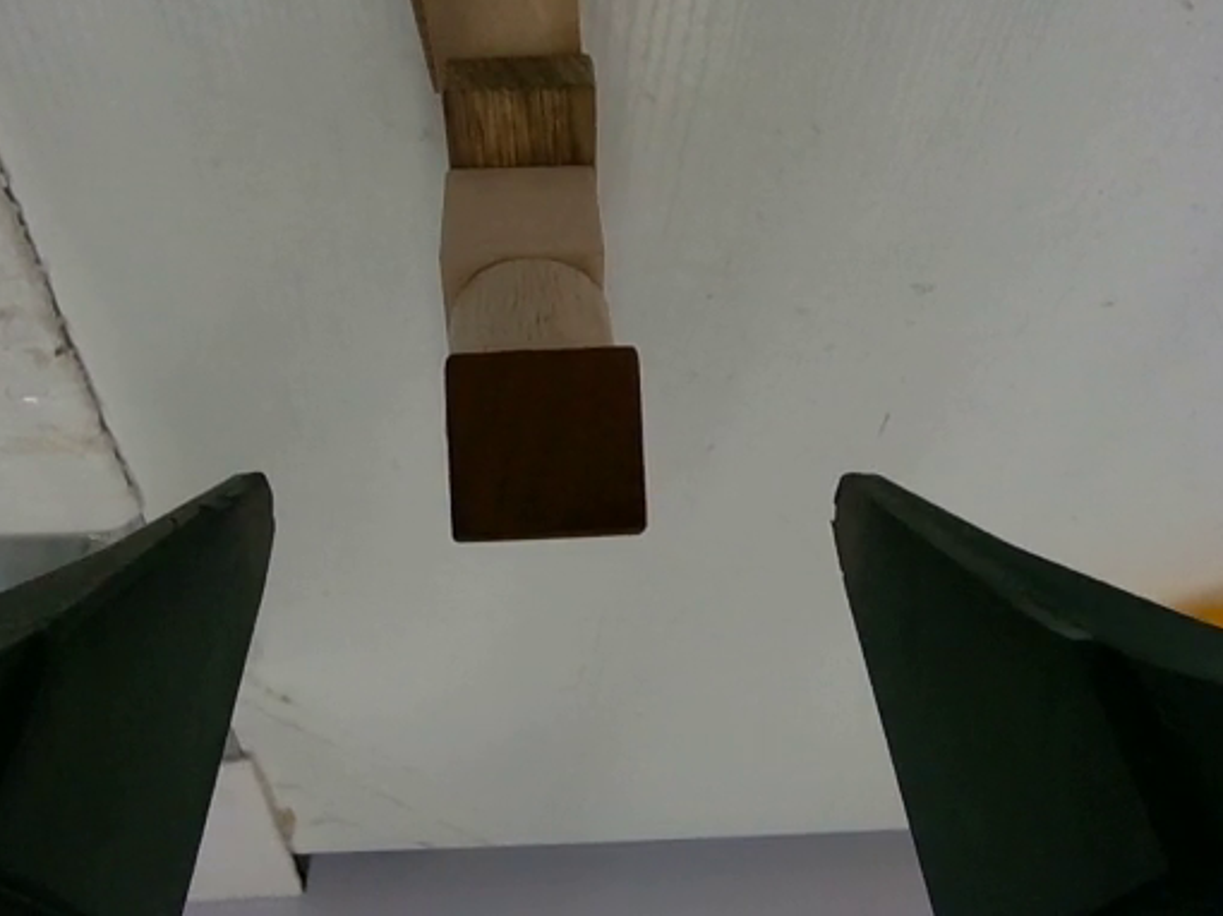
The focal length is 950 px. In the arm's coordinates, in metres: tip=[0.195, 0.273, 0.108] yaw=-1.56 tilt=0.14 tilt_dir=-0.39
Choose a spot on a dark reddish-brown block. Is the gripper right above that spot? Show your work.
Dark reddish-brown block: at (545, 442)
Spot straight below the gripper: (561, 469)
Error right in the image ≈ -0.002 m
Error up in the image ≈ 0.006 m
Image right, in the arm's axes = (cos(yaw), sin(yaw)) = (cos(-1.56), sin(-1.56)) = (0.011, -1.000)
Image up, in the arm's axes = (-sin(yaw), cos(yaw)) = (1.000, 0.011)
Move = error right · image right + error up · image up = -0.002 · (0.011, -1.000) + 0.006 · (1.000, 0.011) = (0.006, 0.002) m
Goal = tip + move = (0.195, 0.273) + (0.006, 0.002) = (0.201, 0.275) m
Length of the move = √(0.006² + 0.002²) = 0.006 m
Lined up (within 0.02 m)? 0.006 < 0.02, so yes
